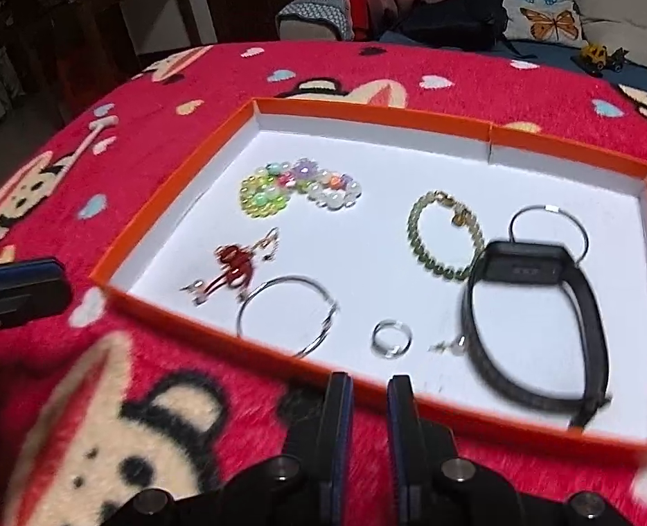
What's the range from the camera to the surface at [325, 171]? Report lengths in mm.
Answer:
270 millimetres
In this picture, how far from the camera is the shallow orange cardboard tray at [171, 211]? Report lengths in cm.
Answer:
26.9 centimetres
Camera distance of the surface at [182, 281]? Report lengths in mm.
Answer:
243 millimetres
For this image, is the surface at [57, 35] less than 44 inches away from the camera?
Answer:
No
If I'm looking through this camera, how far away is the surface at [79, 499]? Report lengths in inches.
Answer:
6.3 inches
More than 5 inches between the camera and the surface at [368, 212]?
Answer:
Yes
